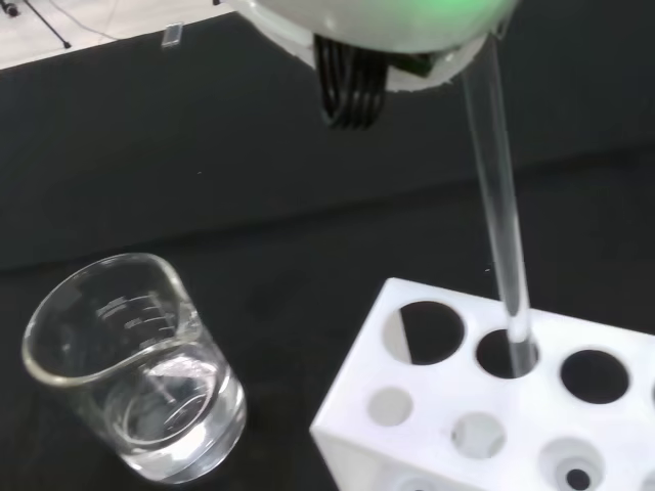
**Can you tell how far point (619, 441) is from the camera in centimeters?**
19.3 cm

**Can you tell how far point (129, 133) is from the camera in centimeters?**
55.3 cm

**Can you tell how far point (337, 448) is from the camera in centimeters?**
22.2 cm

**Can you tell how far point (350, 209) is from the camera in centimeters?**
42.2 cm

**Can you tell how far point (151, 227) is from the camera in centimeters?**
45.5 cm

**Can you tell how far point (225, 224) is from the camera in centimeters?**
43.9 cm

